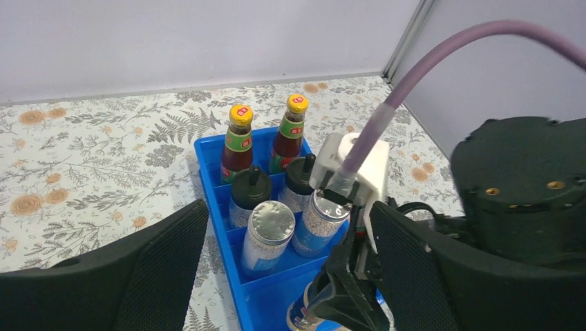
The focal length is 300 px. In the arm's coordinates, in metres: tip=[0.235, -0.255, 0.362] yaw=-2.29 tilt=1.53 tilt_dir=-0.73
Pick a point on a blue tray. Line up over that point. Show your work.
Blue tray: at (263, 296)
Where the gripper would land: (246, 317)
Error right in the image ≈ 0.029 m
Error up in the image ≈ 0.046 m
Image right, in the arm's axes = (cos(yaw), sin(yaw)) = (cos(-2.29), sin(-2.29)) = (-0.659, -0.752)
Image up, in the arm's axes = (-sin(yaw), cos(yaw)) = (0.752, -0.659)
Move = error right × image right + error up × image up = 0.029 × (-0.659, -0.752) + 0.046 × (0.752, -0.659) = (0.015, -0.052) m
Goal = tip + move = (0.235, -0.255) + (0.015, -0.052) = (0.250, -0.307) m
Distance to move = √(0.015² + (-0.052)²) = 0.054 m
Lined up before the move (within 0.02 m)? 0.054 ≥ 0.02, so no
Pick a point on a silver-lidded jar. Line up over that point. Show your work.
Silver-lidded jar: at (271, 221)
Where the gripper would land: (246, 317)
Error right in the image ≈ 0.016 m
Error up in the image ≈ 0.098 m
Image right, in the arm's axes = (cos(yaw), sin(yaw)) = (cos(-2.29), sin(-2.29)) = (-0.659, -0.752)
Image up, in the arm's axes = (-sin(yaw), cos(yaw)) = (0.752, -0.659)
Move = error right × image right + error up × image up = 0.016 × (-0.659, -0.752) + 0.098 × (0.752, -0.659) = (0.063, -0.077) m
Goal = tip + move = (0.235, -0.255) + (0.063, -0.077) = (0.298, -0.332) m
Distance to move = √(0.063² + (-0.077)²) = 0.099 m
Lined up before the move (within 0.02 m)? 0.099 ≥ 0.02, so no
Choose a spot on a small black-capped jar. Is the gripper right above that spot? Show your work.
Small black-capped jar: at (251, 182)
Where the gripper would land: (246, 317)
Error right in the image ≈ -0.013 m
Error up in the image ≈ 0.172 m
Image right, in the arm's axes = (cos(yaw), sin(yaw)) = (cos(-2.29), sin(-2.29)) = (-0.659, -0.752)
Image up, in the arm's axes = (-sin(yaw), cos(yaw)) = (0.752, -0.659)
Move = error right × image right + error up × image up = -0.013 × (-0.659, -0.752) + 0.172 × (0.752, -0.659) = (0.138, -0.104) m
Goal = tip + move = (0.235, -0.255) + (0.138, -0.104) = (0.373, -0.359) m
Distance to move = √(0.138² + (-0.104)²) = 0.173 m
Lined up (within 0.02 m)? 0.173 ≥ 0.02, so no
